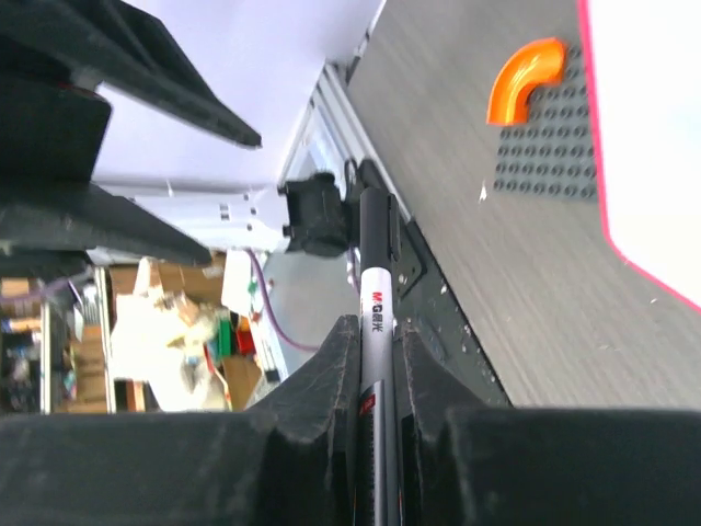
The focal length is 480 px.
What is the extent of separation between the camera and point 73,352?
381.3 centimetres

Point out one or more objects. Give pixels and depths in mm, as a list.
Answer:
- black marker [374, 263]: 157 mm

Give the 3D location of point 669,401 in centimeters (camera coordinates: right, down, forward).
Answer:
(23.2, 10.1, 32.2)

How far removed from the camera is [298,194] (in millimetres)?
528

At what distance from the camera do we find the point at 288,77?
0.77 meters

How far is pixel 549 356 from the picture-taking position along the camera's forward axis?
1.349 ft

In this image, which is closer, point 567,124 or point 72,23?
point 72,23

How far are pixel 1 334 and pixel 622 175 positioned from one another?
4.51 metres

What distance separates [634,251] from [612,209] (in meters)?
0.04

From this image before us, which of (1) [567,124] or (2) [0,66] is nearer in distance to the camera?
(2) [0,66]

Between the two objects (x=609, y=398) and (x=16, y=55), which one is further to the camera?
(x=609, y=398)

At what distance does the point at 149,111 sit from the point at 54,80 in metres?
0.58

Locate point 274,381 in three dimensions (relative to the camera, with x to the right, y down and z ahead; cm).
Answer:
(-14.8, 23.6, 95.2)

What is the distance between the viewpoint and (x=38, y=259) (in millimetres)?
437

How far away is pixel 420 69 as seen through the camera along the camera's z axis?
0.56m

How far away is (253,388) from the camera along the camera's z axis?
10.154 ft

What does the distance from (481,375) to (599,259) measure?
179 mm

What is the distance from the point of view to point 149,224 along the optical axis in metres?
0.20
